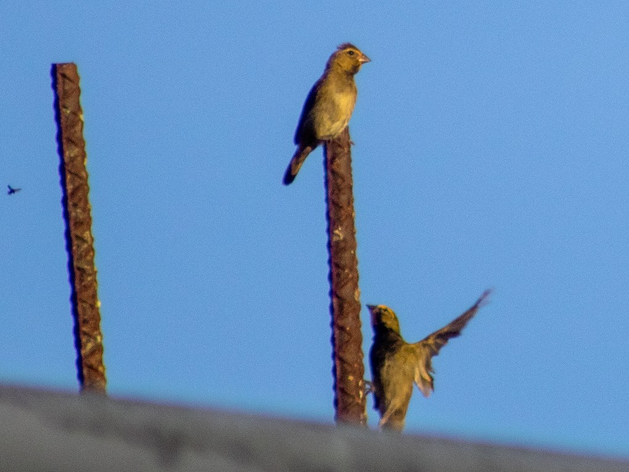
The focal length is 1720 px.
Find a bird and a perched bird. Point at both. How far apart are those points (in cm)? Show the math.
Bird: at (326, 105), depth ≈ 145.7 cm
Perched bird: at (406, 361), depth ≈ 133.9 cm
Offset across the image ≈ 21.8 cm
Depth offset = 145.7 − 133.9 = 11.8 cm
Straight-line distance = √(offset across the image² + depth offset²) = √(21.8² + 11.8²) = 24.8 cm
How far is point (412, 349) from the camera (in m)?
1.35
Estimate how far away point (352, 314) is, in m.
1.16
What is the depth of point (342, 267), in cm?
117.1
